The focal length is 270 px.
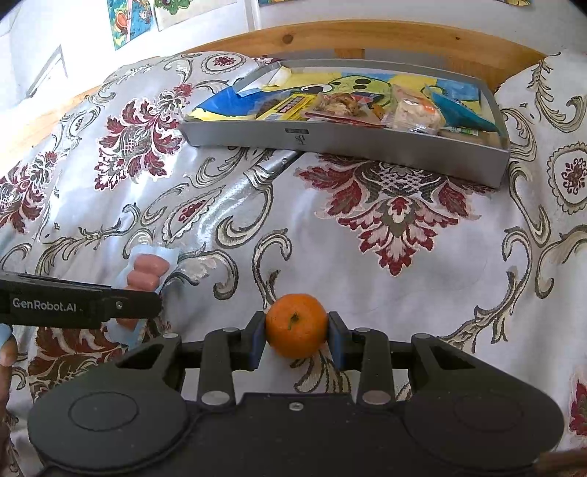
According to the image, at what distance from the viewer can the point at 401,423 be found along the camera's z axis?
4.6cm

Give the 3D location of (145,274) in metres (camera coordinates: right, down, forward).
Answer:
(-0.117, 0.017, 0.188)

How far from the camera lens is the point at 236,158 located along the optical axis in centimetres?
29.7

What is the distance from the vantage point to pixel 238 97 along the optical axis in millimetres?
352

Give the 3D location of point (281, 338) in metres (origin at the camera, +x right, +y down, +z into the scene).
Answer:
(-0.007, 0.041, 0.126)

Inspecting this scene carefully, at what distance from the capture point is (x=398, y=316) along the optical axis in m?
0.166

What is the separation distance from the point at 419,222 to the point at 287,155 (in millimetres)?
142

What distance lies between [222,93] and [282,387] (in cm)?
37.4

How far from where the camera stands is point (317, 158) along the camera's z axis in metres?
0.240

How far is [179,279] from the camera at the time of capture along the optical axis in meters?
0.212

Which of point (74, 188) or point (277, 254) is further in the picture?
point (74, 188)

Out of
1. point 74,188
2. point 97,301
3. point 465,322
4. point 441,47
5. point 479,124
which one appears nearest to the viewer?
point 97,301

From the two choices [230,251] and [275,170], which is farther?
[275,170]

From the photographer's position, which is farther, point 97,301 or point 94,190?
point 94,190

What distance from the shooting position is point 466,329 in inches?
5.78

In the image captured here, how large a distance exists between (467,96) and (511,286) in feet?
0.993

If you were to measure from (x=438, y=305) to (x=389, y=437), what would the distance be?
138 mm

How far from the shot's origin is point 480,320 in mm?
145

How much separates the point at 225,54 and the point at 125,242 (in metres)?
0.357

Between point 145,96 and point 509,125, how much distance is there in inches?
19.15

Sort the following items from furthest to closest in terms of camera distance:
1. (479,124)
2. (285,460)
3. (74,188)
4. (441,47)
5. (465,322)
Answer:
(441,47), (74,188), (479,124), (465,322), (285,460)

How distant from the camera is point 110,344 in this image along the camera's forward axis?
18.4cm

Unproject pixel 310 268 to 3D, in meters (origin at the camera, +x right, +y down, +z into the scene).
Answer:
(0.010, 0.012, 0.198)
